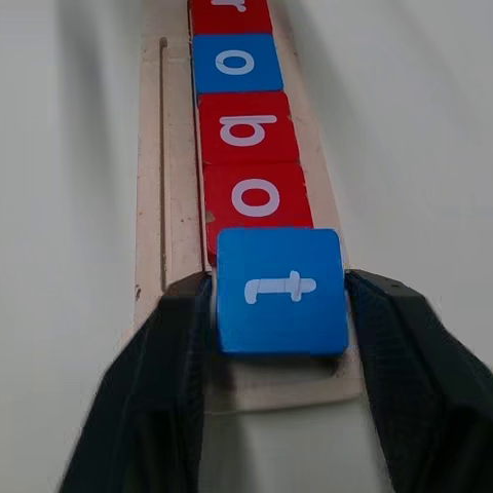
the blue tile at 291,312 real width: 3.0 centimeters
depth at the blue tile at 291,312: 9.6 centimeters
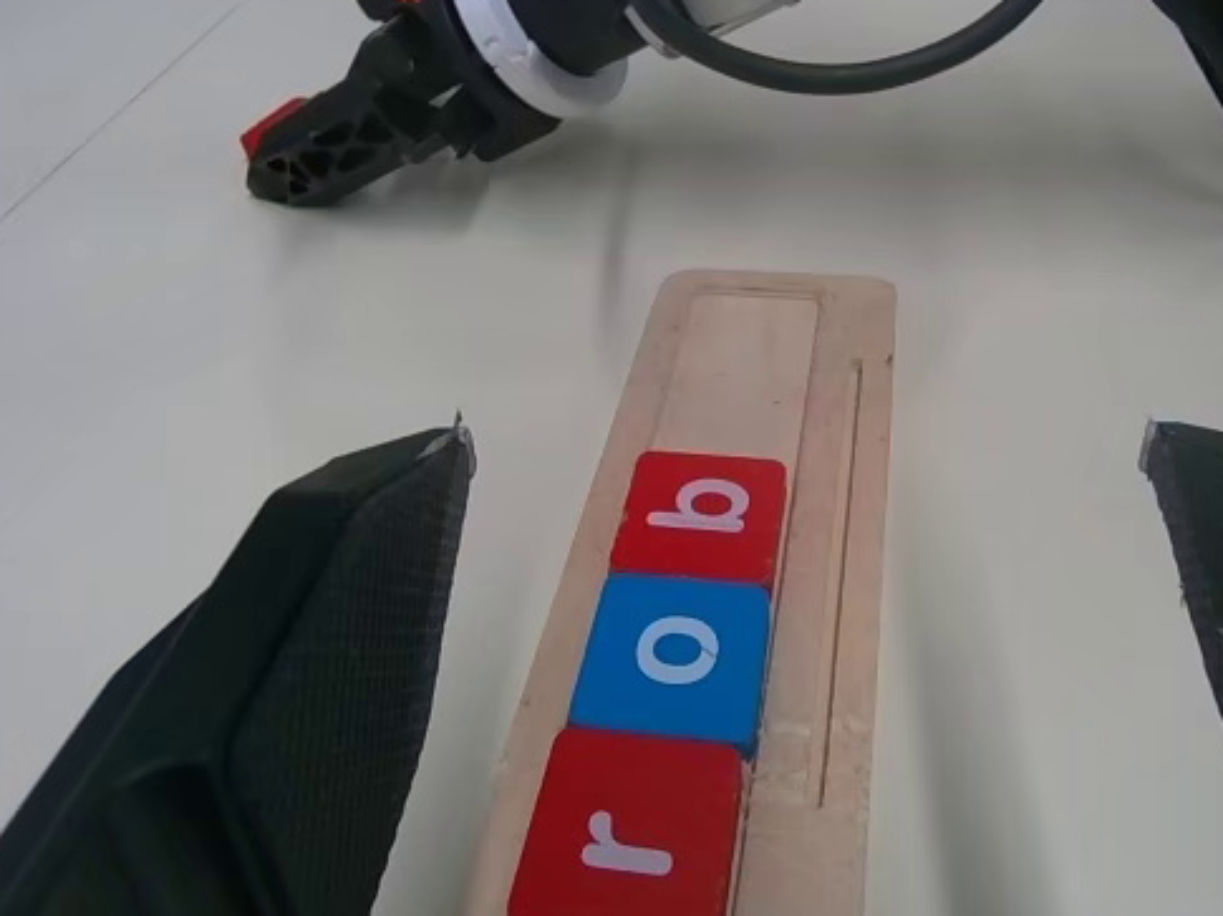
depth at the blue tile: 16.6 centimeters
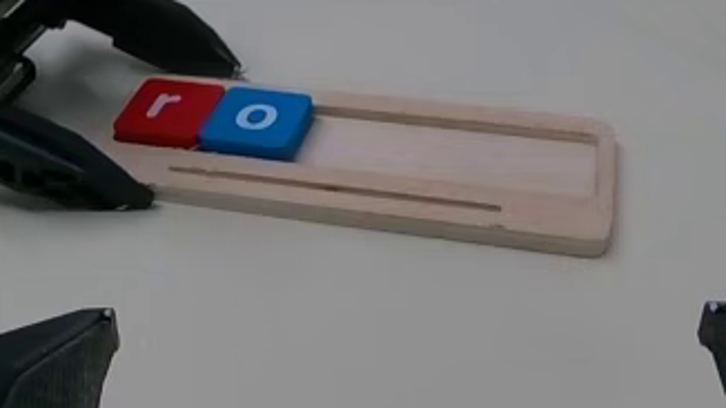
depth at the blue tile: 29.4 centimeters
